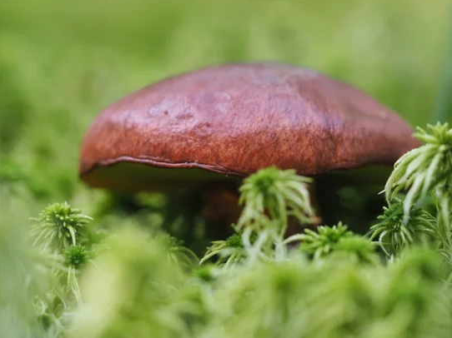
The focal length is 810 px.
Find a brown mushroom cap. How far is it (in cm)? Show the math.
Position in the image: (239, 127)
Edges: (84, 140), (399, 117)
Size in the image = √((399 − 84)² + (140 − 117)²) = 316 px
Physical size ≈ 5.6 cm
Depth = focal length × physical size ÷ size in the image = 810 × 5.6 ÷ 316 = 14.4 cm
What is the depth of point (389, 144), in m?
0.15
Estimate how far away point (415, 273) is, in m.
0.12
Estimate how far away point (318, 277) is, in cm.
11.6
